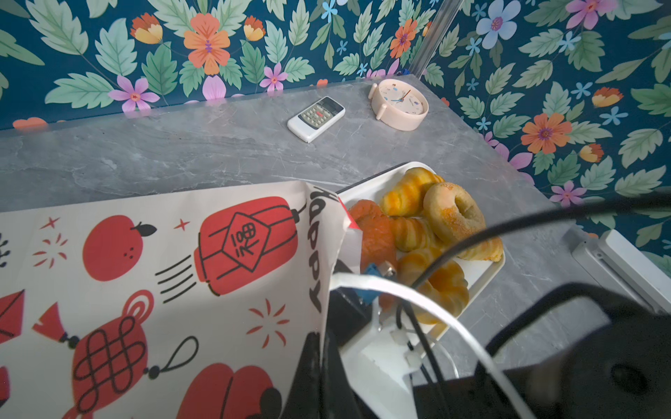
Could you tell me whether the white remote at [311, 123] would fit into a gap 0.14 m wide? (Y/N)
Y
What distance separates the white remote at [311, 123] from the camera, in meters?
It's 0.432 m away.
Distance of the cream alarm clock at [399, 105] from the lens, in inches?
20.1 in or so.
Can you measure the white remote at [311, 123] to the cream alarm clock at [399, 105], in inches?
Around 8.5 in, point to point.
